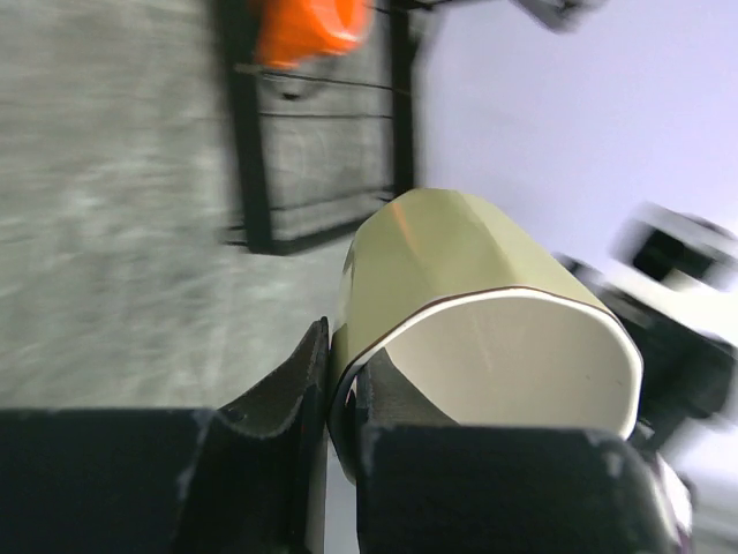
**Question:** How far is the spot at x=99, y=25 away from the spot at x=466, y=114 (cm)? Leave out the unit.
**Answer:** 60.1

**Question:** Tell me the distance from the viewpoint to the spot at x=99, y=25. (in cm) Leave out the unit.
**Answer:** 31.6

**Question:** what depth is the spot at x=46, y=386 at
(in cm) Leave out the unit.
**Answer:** 31.2

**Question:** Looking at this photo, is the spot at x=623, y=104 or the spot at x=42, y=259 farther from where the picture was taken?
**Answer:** spot at x=623, y=104

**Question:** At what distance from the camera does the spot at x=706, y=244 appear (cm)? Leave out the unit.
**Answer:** 29.0

